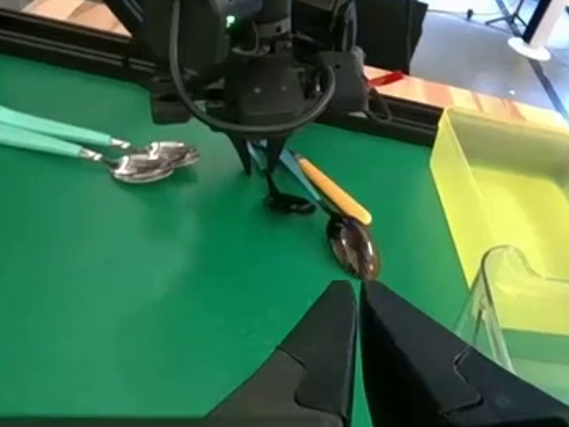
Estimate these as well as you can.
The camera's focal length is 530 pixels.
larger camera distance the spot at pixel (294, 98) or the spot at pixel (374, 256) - the spot at pixel (374, 256)
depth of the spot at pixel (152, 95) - 45.4 cm
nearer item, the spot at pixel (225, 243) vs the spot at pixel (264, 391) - the spot at pixel (264, 391)
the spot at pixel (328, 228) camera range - 48.0 cm
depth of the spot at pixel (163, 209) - 47.4 cm
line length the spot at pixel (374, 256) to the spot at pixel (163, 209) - 18.9 cm
